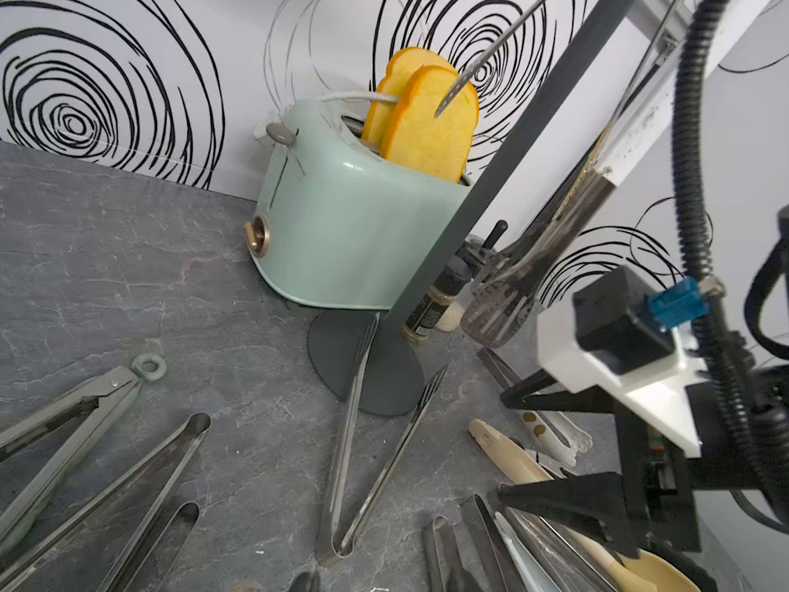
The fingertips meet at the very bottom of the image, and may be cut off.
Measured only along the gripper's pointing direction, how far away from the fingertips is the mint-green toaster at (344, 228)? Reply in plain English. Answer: For the fingertips to be even with the mint-green toaster at (344, 228), the arm must advance 33.4 cm.
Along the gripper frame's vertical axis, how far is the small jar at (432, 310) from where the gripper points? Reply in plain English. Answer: The gripper's vertical error to the small jar at (432, 310), expressed in its own frame, is 10.1 cm down.
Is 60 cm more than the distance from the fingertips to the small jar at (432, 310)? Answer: yep
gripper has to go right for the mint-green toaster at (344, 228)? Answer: nope
